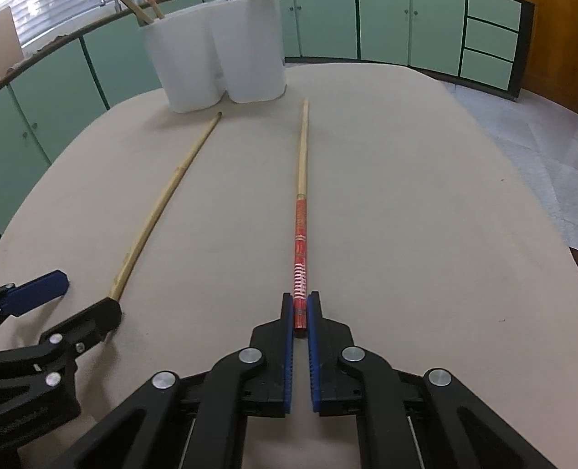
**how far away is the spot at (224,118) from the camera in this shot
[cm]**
Approx. 26 centimetres

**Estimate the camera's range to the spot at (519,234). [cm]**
Approx. 13 centimetres

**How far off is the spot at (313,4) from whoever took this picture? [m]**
Approx. 1.48 metres

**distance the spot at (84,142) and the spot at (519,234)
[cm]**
Approx. 50 centimetres

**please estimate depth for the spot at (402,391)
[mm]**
Approx. 64 millimetres

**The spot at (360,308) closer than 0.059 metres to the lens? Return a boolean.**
False

